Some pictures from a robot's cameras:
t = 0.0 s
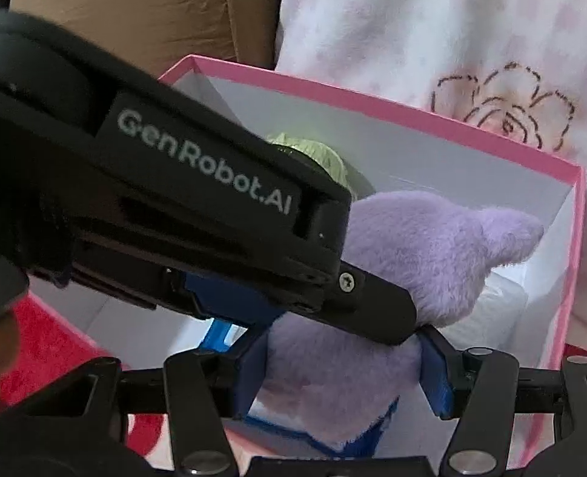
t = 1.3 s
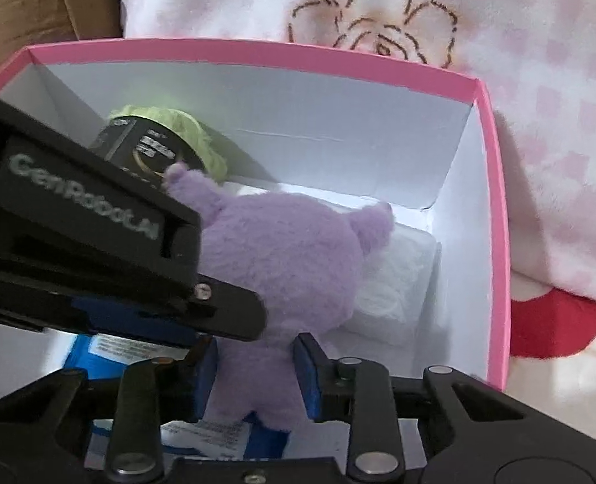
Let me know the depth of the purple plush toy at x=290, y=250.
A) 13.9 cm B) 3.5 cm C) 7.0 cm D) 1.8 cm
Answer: A) 13.9 cm
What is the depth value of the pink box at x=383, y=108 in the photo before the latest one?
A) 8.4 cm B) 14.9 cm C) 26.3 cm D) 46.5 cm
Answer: C) 26.3 cm
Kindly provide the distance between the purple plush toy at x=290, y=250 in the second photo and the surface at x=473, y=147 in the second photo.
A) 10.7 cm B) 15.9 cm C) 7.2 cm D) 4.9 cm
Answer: A) 10.7 cm
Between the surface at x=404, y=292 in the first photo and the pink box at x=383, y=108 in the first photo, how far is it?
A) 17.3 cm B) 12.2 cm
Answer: A) 17.3 cm
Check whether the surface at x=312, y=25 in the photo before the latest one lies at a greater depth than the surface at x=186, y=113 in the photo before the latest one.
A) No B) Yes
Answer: B) Yes
